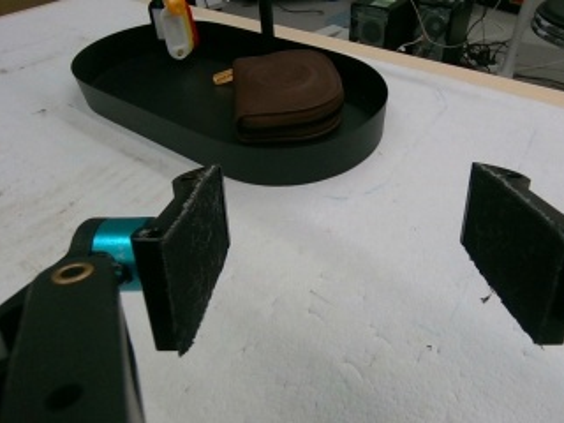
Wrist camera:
What's the distance to point 150,177 from the camera position? Use a full sentence.
From the lens, point 150,177 is about 10.7 inches away.
Compute the depth of point 69,205 in camera coordinates. Use a full sentence.
From the viewpoint of this photo, point 69,205 is 10.2 inches away.
How do point 383,120 and point 452,101 compare, which is closer to the camera? Use a full sentence.
Depth-wise, of point 383,120 and point 452,101, the nearer is point 383,120.
Camera-to-point 185,284 range? Use a full sentence.
The camera is separated from point 185,284 by 3.2 inches.
Measure point 14,148 to point 185,284, straight line. Use a full sentence.
The segment joining point 14,148 and point 185,284 has a length of 11.9 inches.
